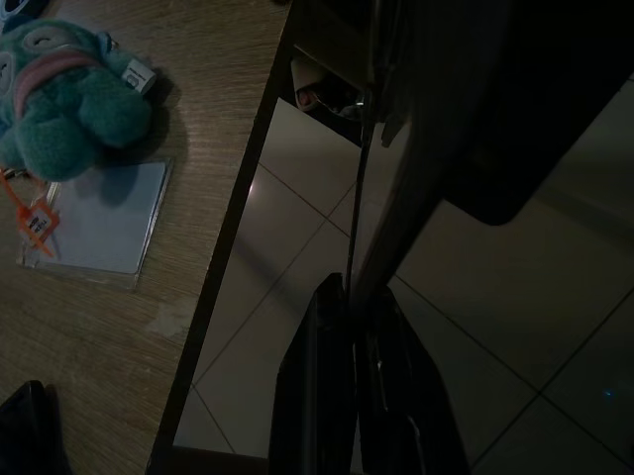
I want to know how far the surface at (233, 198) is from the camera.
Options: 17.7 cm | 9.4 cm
17.7 cm
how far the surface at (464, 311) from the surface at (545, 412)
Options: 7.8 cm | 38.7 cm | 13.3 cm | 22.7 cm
22.7 cm
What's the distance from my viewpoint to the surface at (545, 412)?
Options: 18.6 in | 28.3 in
28.3 in
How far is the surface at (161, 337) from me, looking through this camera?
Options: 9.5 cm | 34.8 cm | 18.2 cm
18.2 cm
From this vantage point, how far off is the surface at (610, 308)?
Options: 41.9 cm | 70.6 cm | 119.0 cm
70.6 cm
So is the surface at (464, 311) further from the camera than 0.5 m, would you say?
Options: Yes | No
Yes
